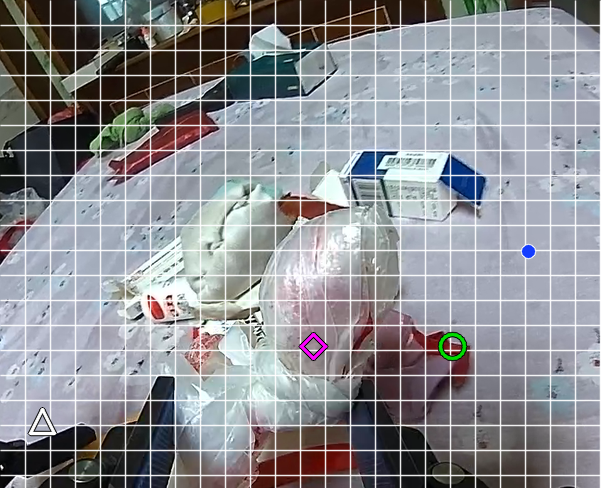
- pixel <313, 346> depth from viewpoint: 4.1 inches
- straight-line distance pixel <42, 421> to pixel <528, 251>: 14.3 inches
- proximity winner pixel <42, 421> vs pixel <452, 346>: pixel <452, 346>
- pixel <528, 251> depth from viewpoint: 9.5 inches
